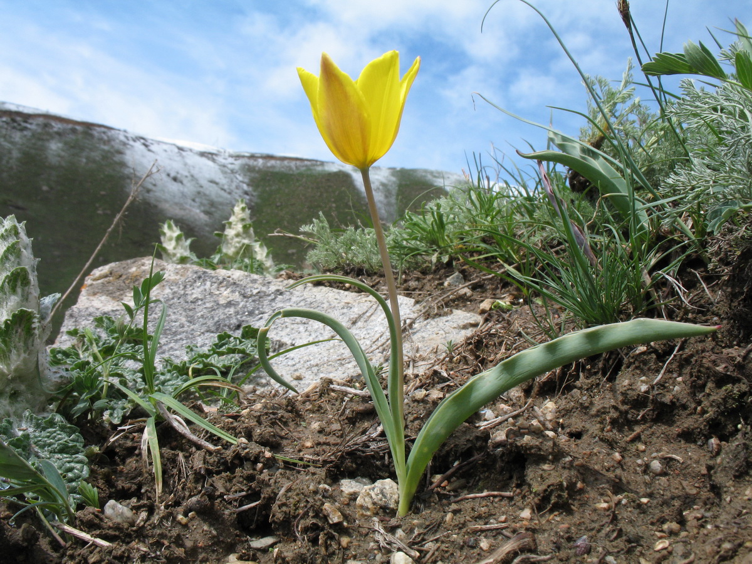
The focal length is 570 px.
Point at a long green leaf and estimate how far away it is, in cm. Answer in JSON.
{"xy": [523, 373], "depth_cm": 19.3}
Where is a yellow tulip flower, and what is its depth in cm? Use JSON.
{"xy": [360, 106], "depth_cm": 18.0}
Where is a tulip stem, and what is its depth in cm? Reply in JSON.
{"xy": [394, 307], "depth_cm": 20.3}
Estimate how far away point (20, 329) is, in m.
0.248
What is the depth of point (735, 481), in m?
0.195
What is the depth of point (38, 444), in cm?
23.6
